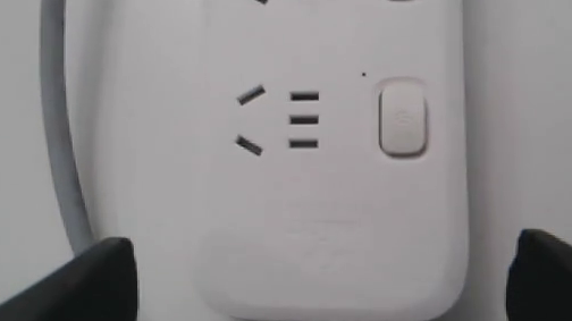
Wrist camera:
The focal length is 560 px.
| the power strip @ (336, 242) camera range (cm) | 13.4 |
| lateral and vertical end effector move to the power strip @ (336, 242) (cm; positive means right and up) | 0.3, 0.4 |
